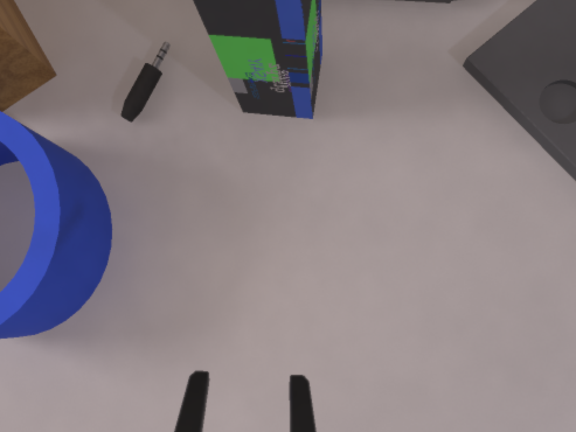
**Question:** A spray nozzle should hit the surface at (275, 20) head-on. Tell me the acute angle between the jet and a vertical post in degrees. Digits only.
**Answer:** 90

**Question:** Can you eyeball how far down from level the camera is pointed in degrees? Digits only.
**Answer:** 79

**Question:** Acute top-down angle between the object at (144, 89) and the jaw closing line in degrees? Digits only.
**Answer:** 64

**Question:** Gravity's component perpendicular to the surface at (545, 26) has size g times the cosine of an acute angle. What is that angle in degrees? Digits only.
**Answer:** 0

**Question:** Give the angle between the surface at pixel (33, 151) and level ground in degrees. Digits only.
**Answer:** 1

